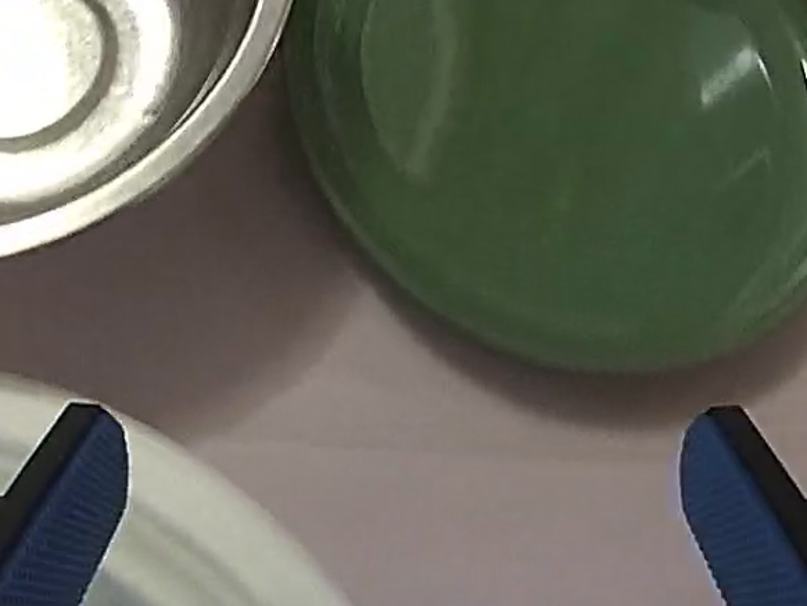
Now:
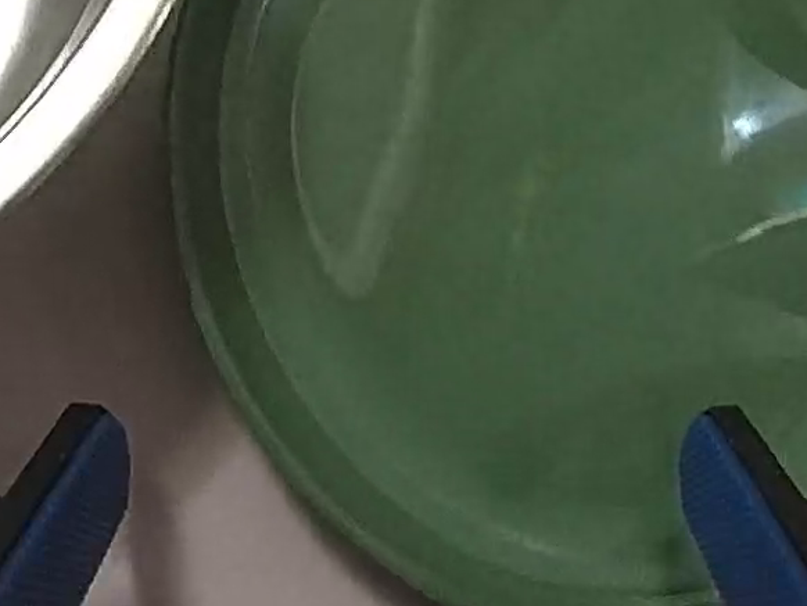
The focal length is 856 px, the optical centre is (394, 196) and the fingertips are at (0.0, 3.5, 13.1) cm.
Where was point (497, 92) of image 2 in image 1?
[491, 42]
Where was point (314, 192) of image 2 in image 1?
[385, 128]
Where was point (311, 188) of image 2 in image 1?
[383, 126]
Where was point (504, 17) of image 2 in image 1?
out of view
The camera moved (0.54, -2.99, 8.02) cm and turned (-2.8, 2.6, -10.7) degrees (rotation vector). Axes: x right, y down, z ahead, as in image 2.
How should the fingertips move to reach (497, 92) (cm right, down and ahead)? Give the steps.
Match in image 1: (491, 42)
Lens distortion: small
With the camera's turn undone = (491, 42) rotated by (2.8, -2.6, 10.7) degrees = (484, 17)
Parallax in y = 17 - 92 = -75 px
Pixels from centre = 17 - 196 = -179 px
Depth = (focal length · move down - pixels from centre · move ahead) / parallax = (856 · (-2.99) - (-179) · 8.02) / (-75) = (-2559.44 - (-1435.58)) / (-75) = -1123.86 / (-75) = 15.0 cm
Right of the camera = (x - centre x) · depth / focal length = (497 - 394) · 15.0 / 856 = 1.8 cm
Down from the camera = (y - centre y) · depth / focal length = (92 - 196) · 15.0 / 856 = -1.8 cm
From the fingertips = (right, down, depth) - fingertips = (1.8, -1.8, 15.0) - (0.0, 3.5, 13.1) = (1.8, -5.3, 1.9) cm
Would closing now pinch that exact spot? no
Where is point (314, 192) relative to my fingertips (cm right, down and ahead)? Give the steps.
Match in image 1: (385, 128)
Lens distortion: small
With the camera's turn undone = (385, 128) rotated by (2.8, -2.6, 10.7) degrees = (363, 82)
Parallax in y = 82 - 192 = -110 px
Pixels from centre = 82 - 196 = -114 px
Depth = (focal length · move down - pixels from centre · move ahead) / parallax = (856 · (-2.99) - (-114) · 8.02) / (-110) = (-2559.44 - (-914.28)) / (-110) = -1645.16 / (-110) = 15.0 cm
Right of the camera = (x - centre x) · depth / focal length = (314 - 394) · 15.0 / 856 = -1.4 cm
Down from the camera = (y - centre y) · depth / focal length = (192 - 196) · 15.0 / 856 = -0.1 cm
From the fingertips = (right, down, depth) - fingertips = (-1.4, -0.1, 15.0) - (0.0, 3.5, 13.1) = (-1.4, -3.6, 1.9) cm
Would closing now pinch that exact spot? no
